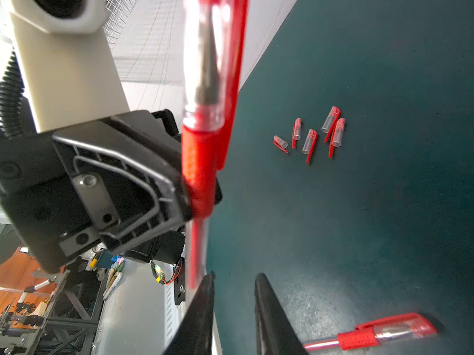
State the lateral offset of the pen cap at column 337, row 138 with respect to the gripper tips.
Right 133mm
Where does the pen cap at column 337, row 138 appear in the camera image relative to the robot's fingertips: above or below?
Above
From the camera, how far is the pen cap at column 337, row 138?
253mm
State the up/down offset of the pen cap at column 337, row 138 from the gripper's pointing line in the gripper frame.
Up 11mm
